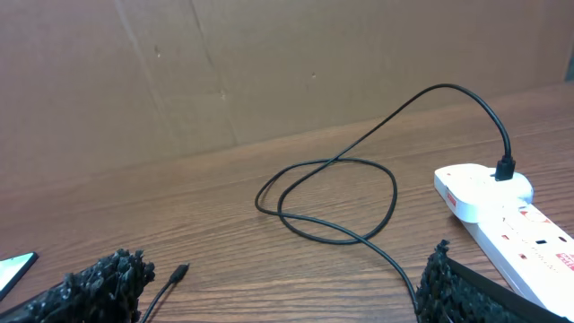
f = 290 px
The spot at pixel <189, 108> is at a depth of 62.5 centimeters.
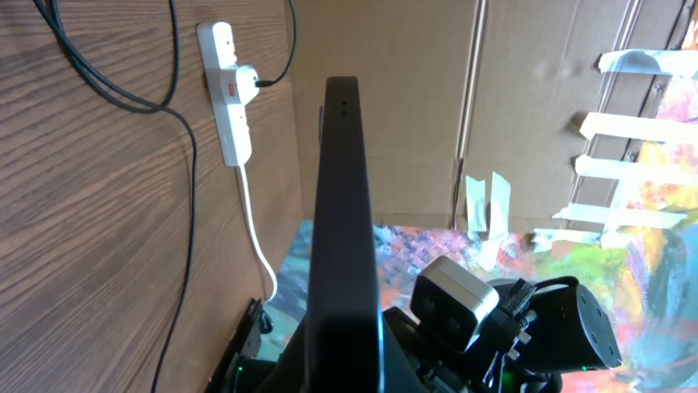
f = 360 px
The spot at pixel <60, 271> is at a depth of 28.9 centimeters.
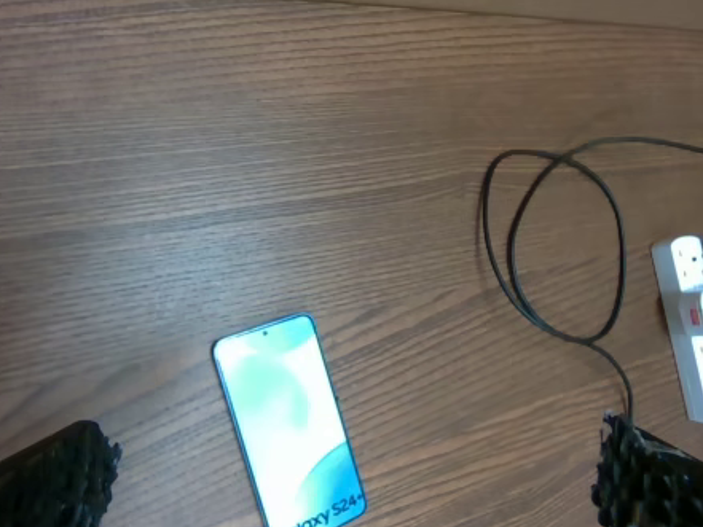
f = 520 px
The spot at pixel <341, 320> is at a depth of 40.5 centimeters.
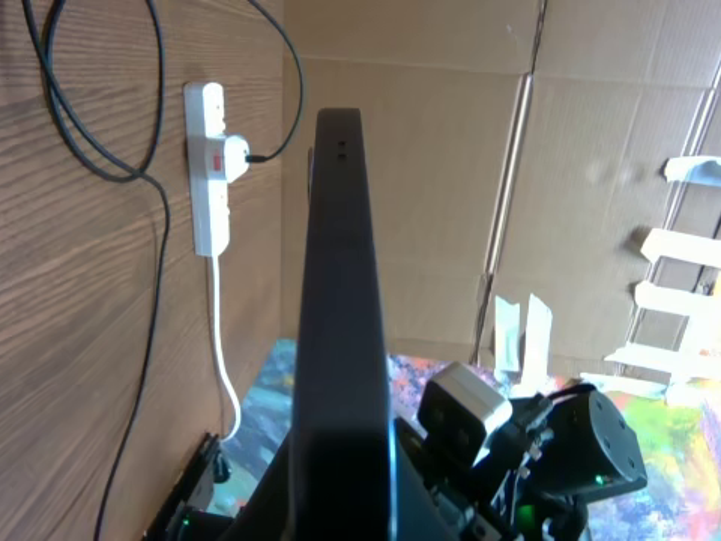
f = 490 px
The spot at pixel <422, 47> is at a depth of 86.7 centimeters.
